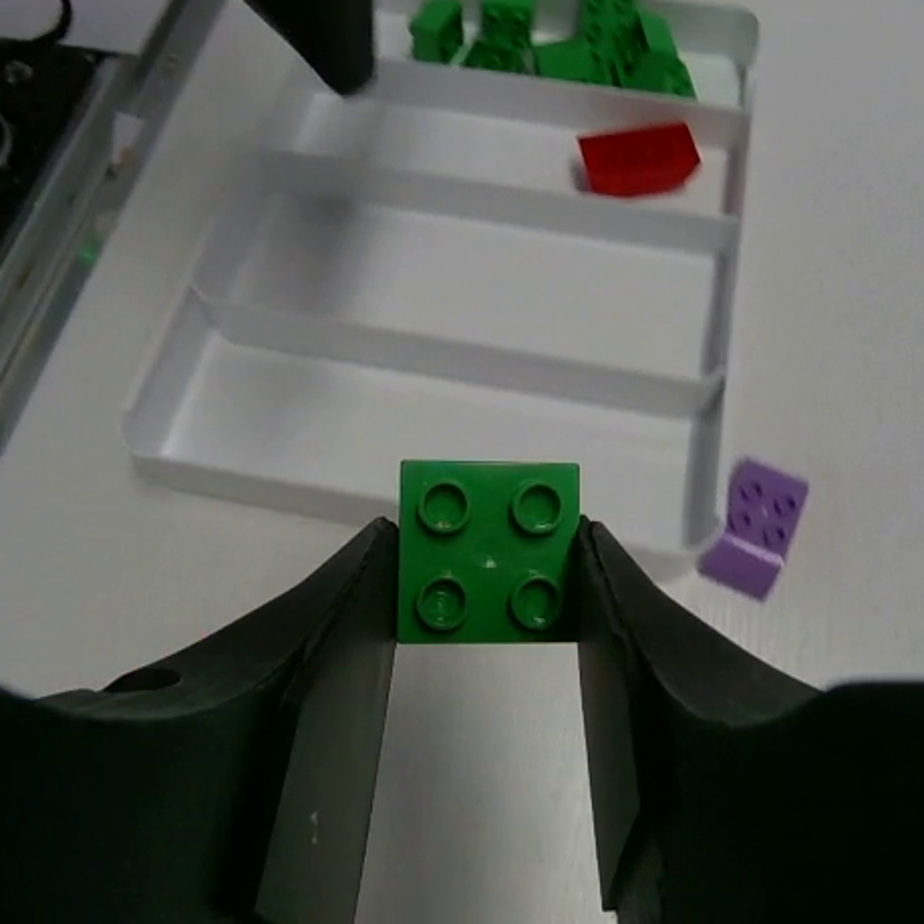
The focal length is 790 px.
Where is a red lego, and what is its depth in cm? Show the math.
Location: (647, 160)
Edge pixels: (586, 169), (698, 153)
Size in pixels = sqrt((698 - 586)**2 + (169 - 153)**2) = 113 px
Real size ~ 6.4 cm
Distance = focal length * real size / size in pixels = 790 * 6.4 / 113 = 44.7 cm
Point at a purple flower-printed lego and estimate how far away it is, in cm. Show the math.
Location: (767, 500)
Edge pixels: (733, 587), (775, 469)
Size in pixels = sqrt((775 - 733)**2 + (587 - 469)**2) = 125 px
Real size ~ 5.7 cm
Distance = focal length * real size / size in pixels = 790 * 5.7 / 125 = 36.0 cm
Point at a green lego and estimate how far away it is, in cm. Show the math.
Location: (486, 530)
Edge pixels: (486, 640), (489, 463)
Size in pixels = sqrt((489 - 486)**2 + (640 - 463)**2) = 177 px
Real size ~ 3.0 cm
Distance = focal length * real size / size in pixels = 790 * 3.0 / 177 = 13.4 cm
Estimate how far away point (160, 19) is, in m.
0.513
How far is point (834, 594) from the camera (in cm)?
35.9
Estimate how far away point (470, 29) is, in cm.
50.5
